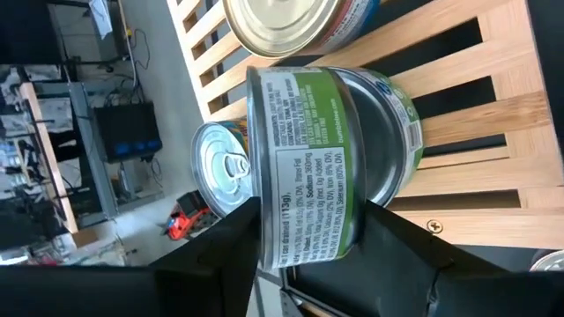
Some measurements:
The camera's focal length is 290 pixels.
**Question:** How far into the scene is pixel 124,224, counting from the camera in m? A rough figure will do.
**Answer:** 4.00 metres

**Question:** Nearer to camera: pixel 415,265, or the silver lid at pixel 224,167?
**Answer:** pixel 415,265

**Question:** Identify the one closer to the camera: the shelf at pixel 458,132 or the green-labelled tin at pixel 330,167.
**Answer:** the green-labelled tin

